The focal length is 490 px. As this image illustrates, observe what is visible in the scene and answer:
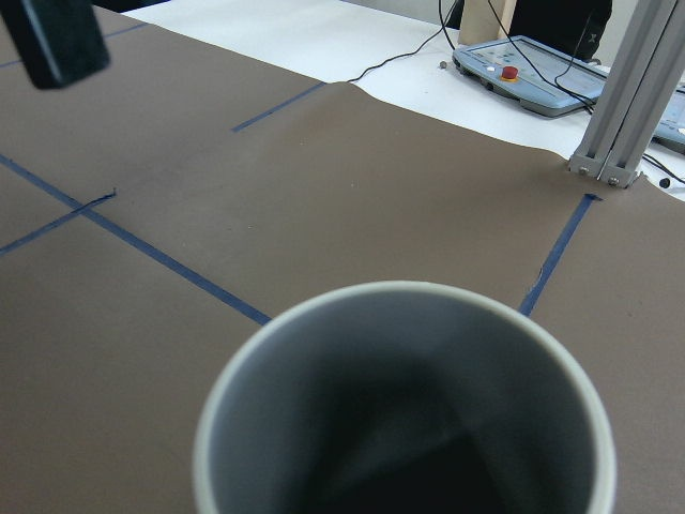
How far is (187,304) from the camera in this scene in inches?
15.75

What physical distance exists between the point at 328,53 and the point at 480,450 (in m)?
1.09

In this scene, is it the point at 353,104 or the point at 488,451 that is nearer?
the point at 488,451

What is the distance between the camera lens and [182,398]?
1.104 ft

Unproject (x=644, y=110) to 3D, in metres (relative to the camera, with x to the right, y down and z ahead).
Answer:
(0.297, -0.143, 0.488)

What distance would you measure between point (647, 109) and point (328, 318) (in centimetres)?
49.6

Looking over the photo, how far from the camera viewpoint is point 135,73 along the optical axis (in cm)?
73.5

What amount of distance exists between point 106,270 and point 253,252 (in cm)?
12.5

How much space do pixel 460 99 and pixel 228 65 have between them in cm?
44.2

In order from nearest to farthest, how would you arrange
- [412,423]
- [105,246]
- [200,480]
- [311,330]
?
[200,480]
[311,330]
[412,423]
[105,246]

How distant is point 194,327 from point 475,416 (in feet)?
0.95

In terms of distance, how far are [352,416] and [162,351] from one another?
26.0 centimetres

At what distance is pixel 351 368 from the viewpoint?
0.14m

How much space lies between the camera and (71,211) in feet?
1.59

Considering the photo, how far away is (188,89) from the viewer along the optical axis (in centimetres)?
69.9

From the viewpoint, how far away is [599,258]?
0.47 meters

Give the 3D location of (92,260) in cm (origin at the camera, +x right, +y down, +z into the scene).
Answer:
(-22.0, 0.5, 43.4)

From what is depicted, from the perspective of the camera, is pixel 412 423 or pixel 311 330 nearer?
pixel 311 330

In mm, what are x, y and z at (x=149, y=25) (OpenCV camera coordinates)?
(-353, -417, 895)

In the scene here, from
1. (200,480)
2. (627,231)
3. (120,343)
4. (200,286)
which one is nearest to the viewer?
(200,480)

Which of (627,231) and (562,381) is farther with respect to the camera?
(627,231)

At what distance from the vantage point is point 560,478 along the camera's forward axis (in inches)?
4.44

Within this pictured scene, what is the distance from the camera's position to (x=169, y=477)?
11.67 inches
